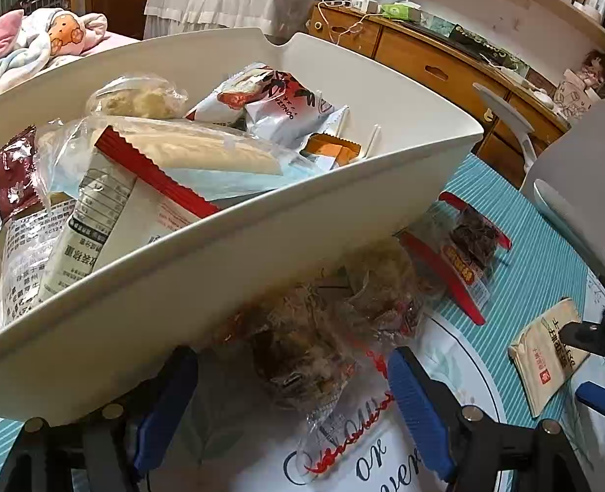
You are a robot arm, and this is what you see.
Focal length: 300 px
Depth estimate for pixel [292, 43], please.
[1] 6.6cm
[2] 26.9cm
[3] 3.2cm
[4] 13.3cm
[2]
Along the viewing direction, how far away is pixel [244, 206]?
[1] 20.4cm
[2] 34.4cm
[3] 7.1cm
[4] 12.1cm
[3]
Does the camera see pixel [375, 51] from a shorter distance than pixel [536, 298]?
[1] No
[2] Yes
[1]
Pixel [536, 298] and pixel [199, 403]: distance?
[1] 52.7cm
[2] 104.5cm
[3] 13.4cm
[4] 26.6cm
[4]
